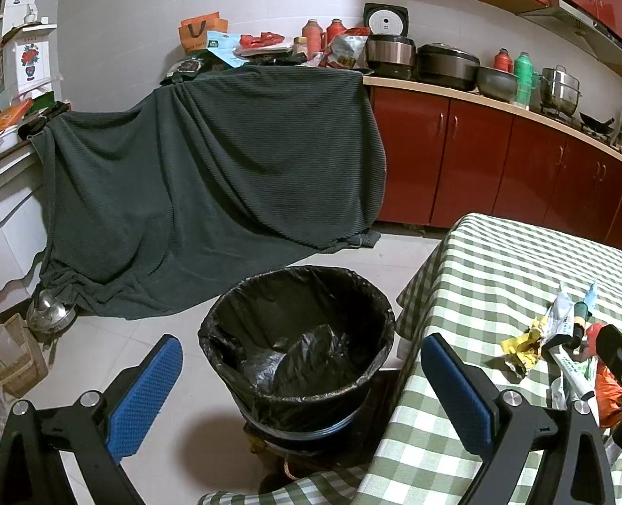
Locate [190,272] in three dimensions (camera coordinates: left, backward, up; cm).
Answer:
(52.2, -118.7, -8.8)

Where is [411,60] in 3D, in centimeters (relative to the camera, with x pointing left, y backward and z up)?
(-47.7, -108.9, 90.0)

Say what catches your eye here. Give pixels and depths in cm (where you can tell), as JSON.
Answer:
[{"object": "kettle", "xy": [47, 313]}, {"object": "black liner", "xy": [297, 343], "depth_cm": 41.9}, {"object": "dark green cloth", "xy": [208, 178], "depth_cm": 130.8}]

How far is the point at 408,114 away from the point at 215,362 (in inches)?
47.25

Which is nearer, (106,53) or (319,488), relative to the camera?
(319,488)

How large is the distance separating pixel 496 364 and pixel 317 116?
1.169 m

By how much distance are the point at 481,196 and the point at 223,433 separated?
1.444 metres

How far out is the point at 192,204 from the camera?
1302mm

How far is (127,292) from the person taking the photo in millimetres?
1059

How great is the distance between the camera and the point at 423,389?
0.190 metres

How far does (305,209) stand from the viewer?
52.81 inches

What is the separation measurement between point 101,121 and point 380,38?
135.4cm

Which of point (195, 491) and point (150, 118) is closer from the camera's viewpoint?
point (195, 491)

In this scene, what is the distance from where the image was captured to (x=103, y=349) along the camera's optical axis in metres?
0.827

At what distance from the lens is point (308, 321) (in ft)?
1.391

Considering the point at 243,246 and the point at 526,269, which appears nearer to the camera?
the point at 526,269

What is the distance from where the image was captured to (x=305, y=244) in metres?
1.359

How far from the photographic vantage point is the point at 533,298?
263 mm
